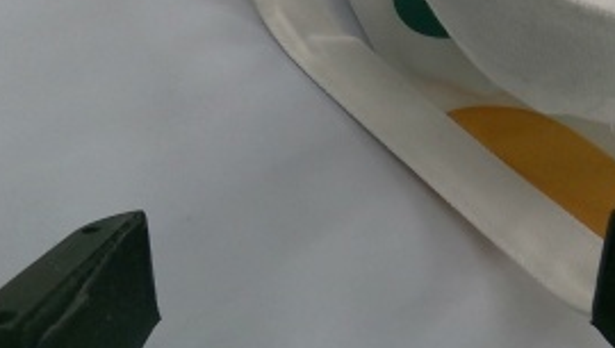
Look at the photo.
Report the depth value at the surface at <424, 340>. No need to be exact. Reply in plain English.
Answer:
17 centimetres, roughly.
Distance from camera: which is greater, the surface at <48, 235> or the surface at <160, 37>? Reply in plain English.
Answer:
The surface at <160, 37> is further.
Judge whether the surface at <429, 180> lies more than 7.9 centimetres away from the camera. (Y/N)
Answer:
Y
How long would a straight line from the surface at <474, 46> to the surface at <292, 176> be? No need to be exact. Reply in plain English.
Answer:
It comes to 9 centimetres.
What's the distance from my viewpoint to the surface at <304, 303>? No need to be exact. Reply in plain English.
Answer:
About 16 centimetres from the camera.
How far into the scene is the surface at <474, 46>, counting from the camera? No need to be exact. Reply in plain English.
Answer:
11 centimetres or so.
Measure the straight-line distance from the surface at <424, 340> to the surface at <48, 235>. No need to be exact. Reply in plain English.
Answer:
Around 13 centimetres.
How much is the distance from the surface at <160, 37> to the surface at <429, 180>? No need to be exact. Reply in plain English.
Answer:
It comes to 11 centimetres.
